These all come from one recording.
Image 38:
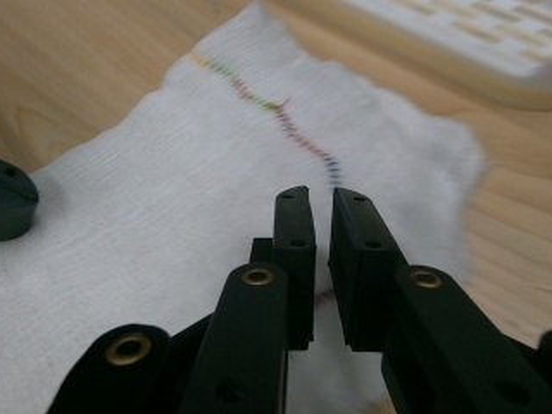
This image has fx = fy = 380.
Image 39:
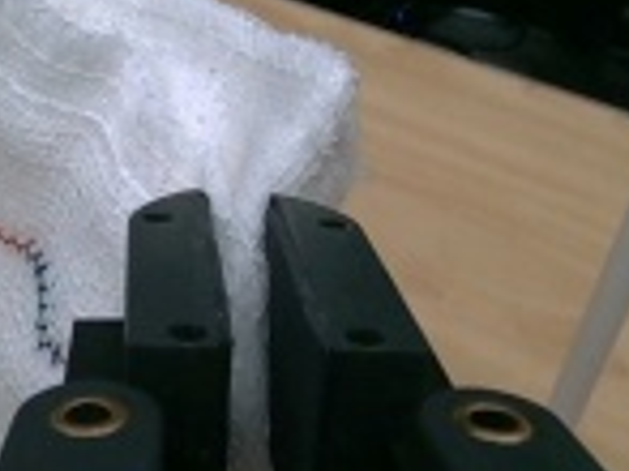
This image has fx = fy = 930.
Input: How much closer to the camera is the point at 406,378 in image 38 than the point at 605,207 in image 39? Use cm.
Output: 35cm
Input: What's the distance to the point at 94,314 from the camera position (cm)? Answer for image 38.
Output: about 11cm
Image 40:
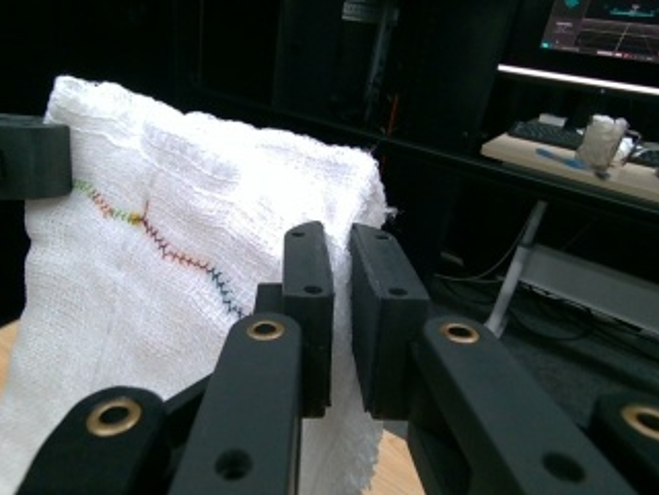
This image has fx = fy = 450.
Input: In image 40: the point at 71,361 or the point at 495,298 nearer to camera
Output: the point at 71,361
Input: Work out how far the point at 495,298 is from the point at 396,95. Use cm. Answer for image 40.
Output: about 93cm
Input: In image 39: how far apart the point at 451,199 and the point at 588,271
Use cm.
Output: about 6cm
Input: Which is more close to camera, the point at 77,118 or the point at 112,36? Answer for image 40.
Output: the point at 77,118
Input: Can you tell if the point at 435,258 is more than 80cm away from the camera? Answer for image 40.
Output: yes
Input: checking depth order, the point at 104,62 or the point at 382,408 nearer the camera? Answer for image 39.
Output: the point at 382,408
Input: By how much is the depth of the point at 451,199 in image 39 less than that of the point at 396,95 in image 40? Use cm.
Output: 142cm
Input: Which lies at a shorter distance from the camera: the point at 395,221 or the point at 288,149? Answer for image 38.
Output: the point at 395,221
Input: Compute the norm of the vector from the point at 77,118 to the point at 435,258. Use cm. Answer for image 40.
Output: about 149cm
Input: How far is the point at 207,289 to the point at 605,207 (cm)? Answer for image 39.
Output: about 36cm
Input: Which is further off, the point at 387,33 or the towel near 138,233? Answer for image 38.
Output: the point at 387,33
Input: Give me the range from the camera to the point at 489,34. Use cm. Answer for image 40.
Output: about 127cm
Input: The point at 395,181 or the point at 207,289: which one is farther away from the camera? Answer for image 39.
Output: the point at 395,181
